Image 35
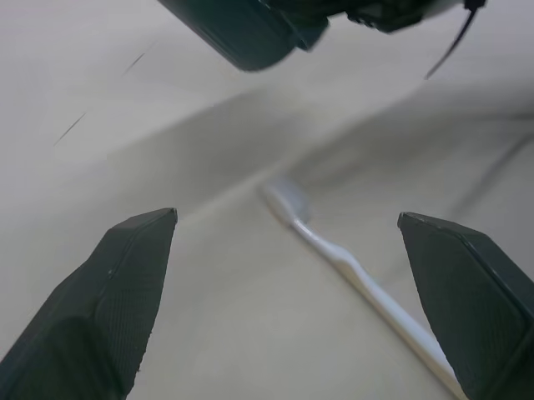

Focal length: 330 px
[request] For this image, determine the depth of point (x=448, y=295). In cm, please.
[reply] about 7.6cm
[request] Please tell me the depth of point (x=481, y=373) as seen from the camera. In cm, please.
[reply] about 6.4cm
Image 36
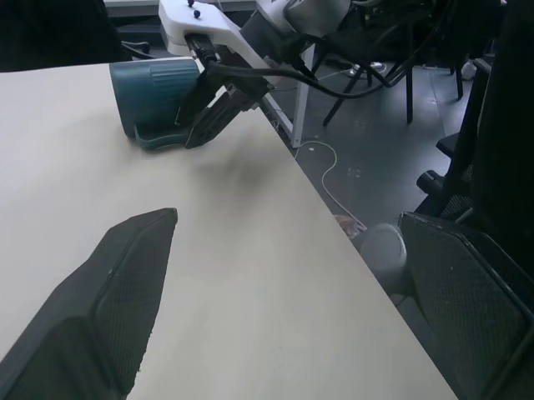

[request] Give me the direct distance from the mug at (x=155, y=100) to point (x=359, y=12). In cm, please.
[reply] about 23.2cm
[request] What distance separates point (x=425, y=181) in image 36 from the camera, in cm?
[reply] about 80.0cm
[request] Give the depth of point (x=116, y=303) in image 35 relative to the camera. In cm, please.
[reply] about 6.3cm
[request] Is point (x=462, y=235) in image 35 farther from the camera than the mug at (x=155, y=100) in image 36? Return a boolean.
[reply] false
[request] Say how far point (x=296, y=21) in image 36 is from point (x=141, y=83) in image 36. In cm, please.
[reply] about 18.5cm
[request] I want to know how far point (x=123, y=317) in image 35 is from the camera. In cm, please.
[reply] about 6.6cm
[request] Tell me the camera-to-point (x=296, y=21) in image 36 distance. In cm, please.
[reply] about 29.4cm
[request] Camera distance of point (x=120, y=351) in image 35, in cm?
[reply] about 6.4cm
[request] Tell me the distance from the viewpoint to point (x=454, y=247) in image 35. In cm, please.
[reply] about 7.4cm
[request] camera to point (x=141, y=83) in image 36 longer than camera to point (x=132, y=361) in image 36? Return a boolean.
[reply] true
